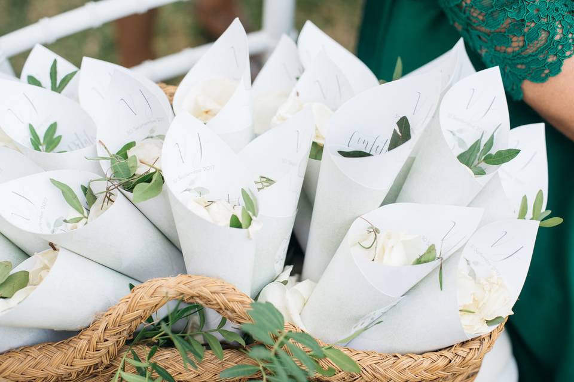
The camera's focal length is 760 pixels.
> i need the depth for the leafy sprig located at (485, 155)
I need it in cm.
55.3 centimetres
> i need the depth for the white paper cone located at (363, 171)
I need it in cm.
51.3 centimetres
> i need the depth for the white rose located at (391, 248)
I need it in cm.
51.3 centimetres
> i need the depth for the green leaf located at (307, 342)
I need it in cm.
47.8 centimetres
